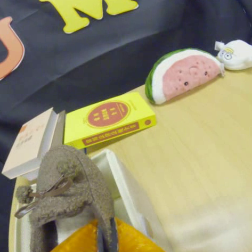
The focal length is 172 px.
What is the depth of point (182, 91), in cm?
49.7
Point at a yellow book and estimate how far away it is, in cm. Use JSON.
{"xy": [109, 119], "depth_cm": 48.9}
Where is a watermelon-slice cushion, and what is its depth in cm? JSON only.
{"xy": [184, 76], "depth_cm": 46.1}
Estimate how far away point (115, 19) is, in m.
0.541
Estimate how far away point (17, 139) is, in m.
0.561
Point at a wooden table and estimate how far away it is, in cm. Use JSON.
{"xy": [237, 162], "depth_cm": 29.7}
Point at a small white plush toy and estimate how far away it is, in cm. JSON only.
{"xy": [238, 54], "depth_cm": 41.4}
